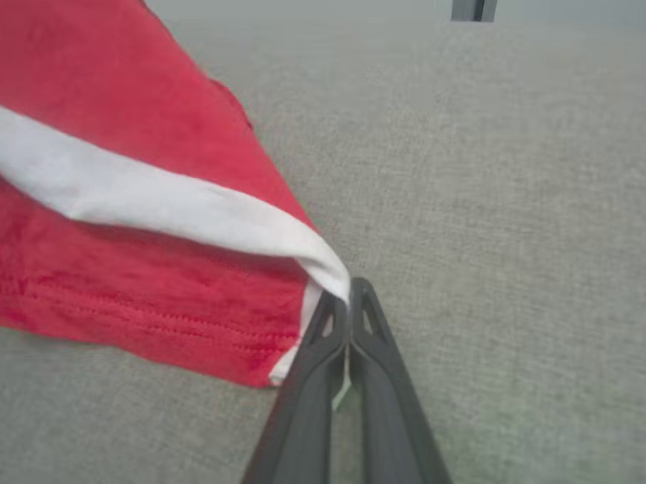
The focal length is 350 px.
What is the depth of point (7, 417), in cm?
12.0
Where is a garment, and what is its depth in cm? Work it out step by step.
Location: (123, 237)
Edges: (73, 339), (149, 11)
Apparent size = √((149 − 73)² + (339 − 11)²) = 337 px
Actual size ≈ 12.5 cm
Distance from the camera = focal length × actual size ÷ apparent size = 350 × 12.5 ÷ 337 = 13.0 cm
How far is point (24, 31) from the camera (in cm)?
11.5
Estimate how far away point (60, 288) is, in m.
0.127
